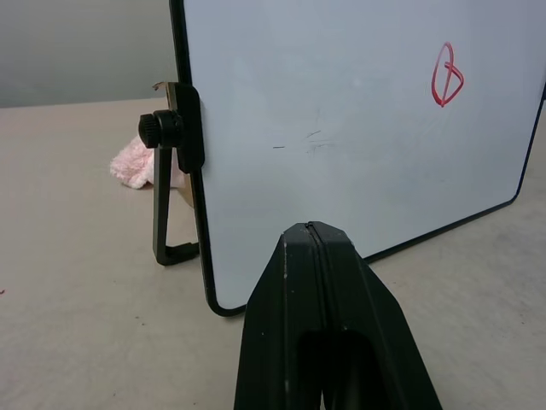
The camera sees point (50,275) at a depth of 177 mm.
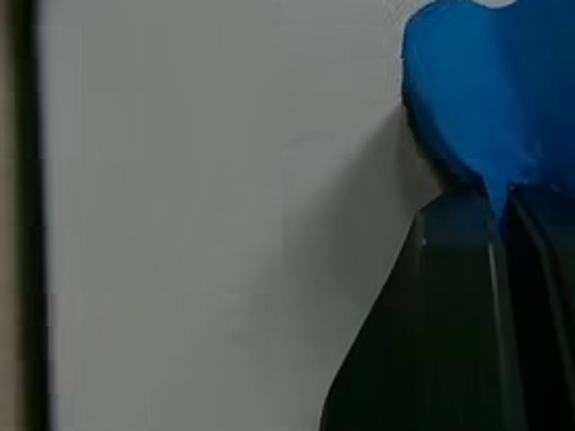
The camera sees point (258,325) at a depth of 125 mm.
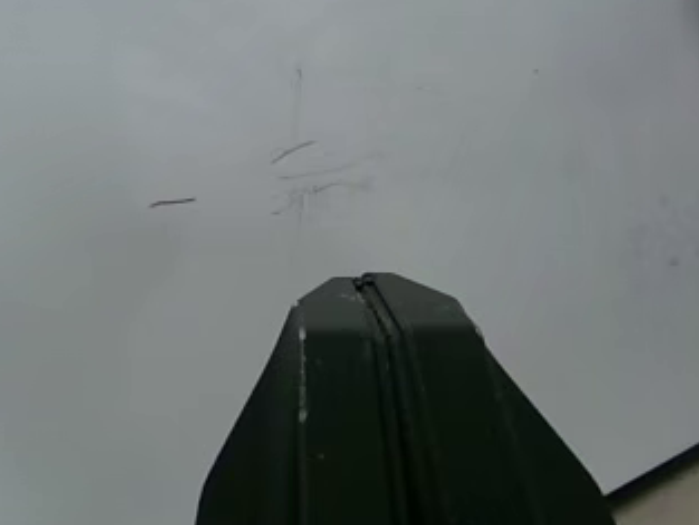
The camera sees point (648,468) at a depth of 200 mm.
